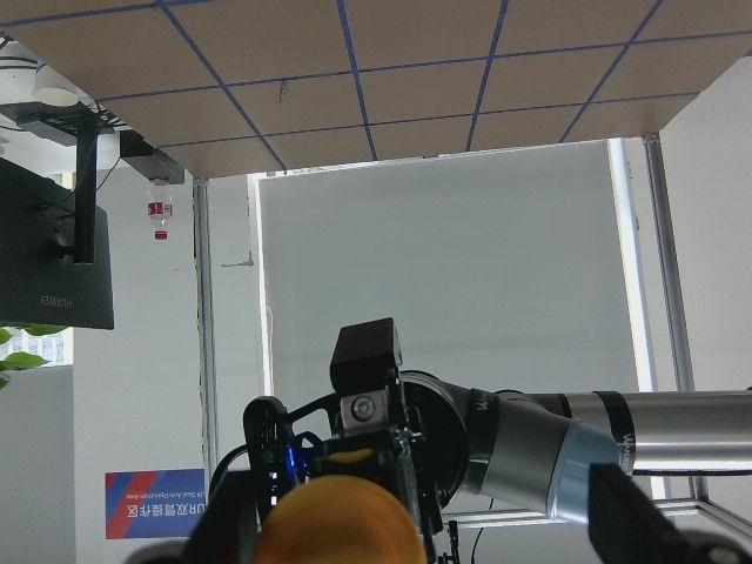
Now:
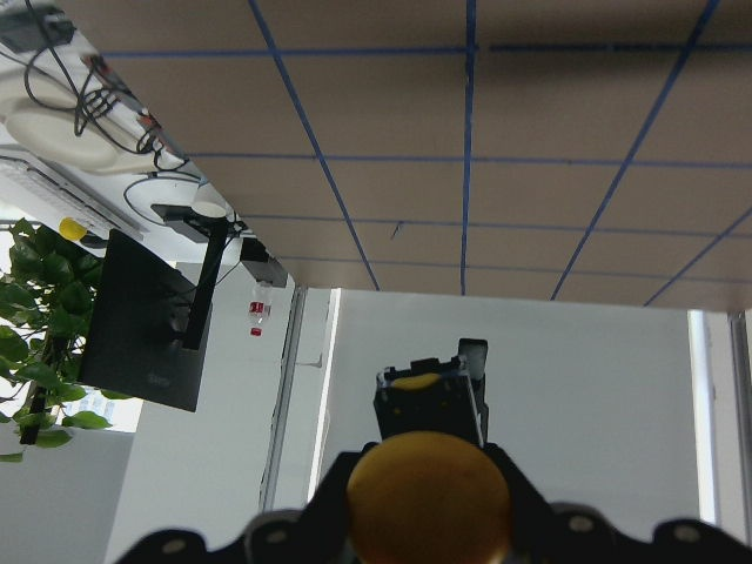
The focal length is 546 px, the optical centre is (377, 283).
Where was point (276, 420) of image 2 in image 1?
[202, 323]
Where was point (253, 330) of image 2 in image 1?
[157, 234]
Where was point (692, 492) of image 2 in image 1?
[625, 321]
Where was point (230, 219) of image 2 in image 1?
[93, 108]
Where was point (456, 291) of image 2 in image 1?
[367, 157]
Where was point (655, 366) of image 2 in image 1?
[581, 207]
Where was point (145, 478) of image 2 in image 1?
[95, 406]
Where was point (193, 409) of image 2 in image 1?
[111, 326]
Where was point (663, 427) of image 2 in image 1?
[593, 264]
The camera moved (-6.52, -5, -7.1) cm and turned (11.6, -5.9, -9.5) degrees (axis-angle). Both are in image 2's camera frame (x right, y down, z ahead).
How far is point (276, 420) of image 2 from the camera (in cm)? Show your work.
Match in image 1: (202, 323)
Lens distortion: small
Corrected for the turn = (202, 323) rotated by (-11.6, 5.9, 9.5) degrees = (245, 409)
Shift in x = 245 − 276 = -31 px
Pixels from centre = 245 − 377 = -132 px
Depth = (focal length × move right − pixels from centre × move ahead) ÷ shift = (546 × (-6.52) − (-132) × (-7.1)) ÷ (-31) = (-3559.92 − 937.2) ÷ (-31) = -4497.12 ÷ (-31) = 145.1 cm
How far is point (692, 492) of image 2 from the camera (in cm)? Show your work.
Match in image 1: (625, 321)
Lens distortion: small
Corrected for the turn = (625, 321) rotated by (-11.6, 5.9, 9.5) degrees = (689, 491)
Shift in x = 689 − 692 = -3 px, too small to triangulate
Depth ≈ 227.0 cm
